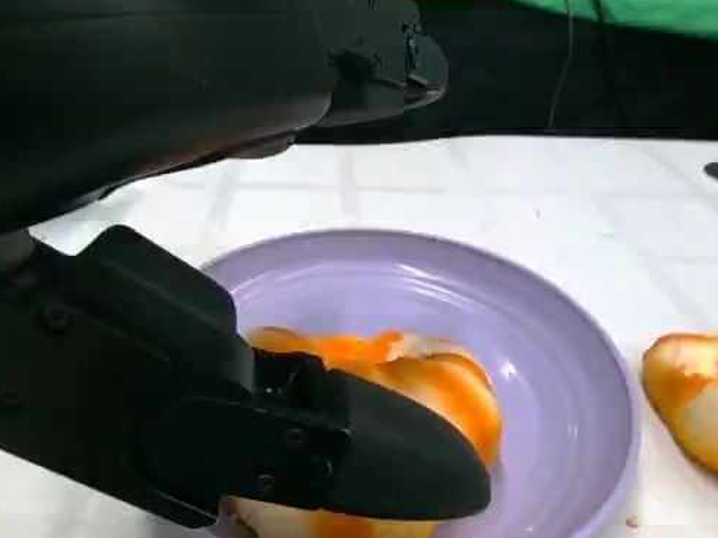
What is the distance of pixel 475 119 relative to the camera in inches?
29.27

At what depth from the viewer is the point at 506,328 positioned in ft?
0.884

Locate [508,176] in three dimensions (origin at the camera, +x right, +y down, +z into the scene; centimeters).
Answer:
(11.5, -7.2, 44.8)

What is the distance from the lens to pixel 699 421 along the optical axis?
213 mm

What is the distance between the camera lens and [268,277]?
291 mm

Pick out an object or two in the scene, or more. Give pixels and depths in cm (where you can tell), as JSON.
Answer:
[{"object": "bread", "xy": [429, 385]}, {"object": "plate", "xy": [568, 357], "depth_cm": 24.4}]

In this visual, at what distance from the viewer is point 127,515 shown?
0.192 meters

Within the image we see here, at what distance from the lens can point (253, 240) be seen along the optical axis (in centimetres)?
35.4

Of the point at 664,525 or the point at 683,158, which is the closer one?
the point at 664,525

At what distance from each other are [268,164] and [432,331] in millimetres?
235

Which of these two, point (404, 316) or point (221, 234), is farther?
point (221, 234)

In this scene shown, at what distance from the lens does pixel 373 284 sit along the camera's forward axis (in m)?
0.299

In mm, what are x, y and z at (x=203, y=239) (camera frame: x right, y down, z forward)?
(-95, -18, 351)

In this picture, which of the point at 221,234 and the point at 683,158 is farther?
the point at 683,158

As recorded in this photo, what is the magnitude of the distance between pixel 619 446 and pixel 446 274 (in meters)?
0.125

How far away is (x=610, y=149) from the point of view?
50.5cm

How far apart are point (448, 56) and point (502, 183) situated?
340mm

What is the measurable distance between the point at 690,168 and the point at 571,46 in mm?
303
